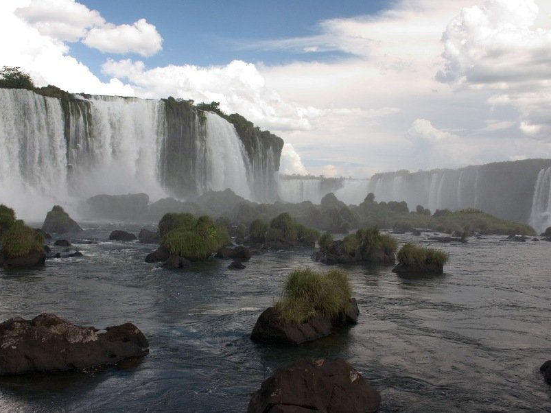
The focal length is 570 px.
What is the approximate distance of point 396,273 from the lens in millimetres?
23920

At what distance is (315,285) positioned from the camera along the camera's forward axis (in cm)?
1336

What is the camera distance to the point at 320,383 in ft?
27.2

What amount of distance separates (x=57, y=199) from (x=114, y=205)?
18.3ft

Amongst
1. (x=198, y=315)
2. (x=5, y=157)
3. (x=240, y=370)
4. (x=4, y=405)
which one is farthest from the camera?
(x=5, y=157)

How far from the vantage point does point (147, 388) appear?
9538mm

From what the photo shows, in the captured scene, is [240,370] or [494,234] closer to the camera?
[240,370]

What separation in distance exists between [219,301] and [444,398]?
892 centimetres

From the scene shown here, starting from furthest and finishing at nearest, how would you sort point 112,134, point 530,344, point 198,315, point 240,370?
point 112,134, point 198,315, point 530,344, point 240,370

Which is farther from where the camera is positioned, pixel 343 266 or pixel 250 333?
pixel 343 266

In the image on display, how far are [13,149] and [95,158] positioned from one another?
12.7 metres

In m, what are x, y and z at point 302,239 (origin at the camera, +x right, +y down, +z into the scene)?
(1.72, 2.05, 35.65)

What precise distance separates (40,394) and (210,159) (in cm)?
7106

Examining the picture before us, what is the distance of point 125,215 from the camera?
5639cm

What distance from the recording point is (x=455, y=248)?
37233 mm

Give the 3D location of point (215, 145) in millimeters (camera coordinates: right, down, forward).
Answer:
(-8526, -8566, 79782)

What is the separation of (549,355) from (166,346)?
8.05m

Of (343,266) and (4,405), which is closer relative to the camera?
(4,405)

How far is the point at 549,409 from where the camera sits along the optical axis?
8.93 metres

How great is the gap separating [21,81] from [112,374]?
216ft

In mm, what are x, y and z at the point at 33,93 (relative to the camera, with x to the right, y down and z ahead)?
(-22749, -10598, 52896)

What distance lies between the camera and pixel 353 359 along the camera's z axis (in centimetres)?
1137

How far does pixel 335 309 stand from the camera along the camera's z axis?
1358cm
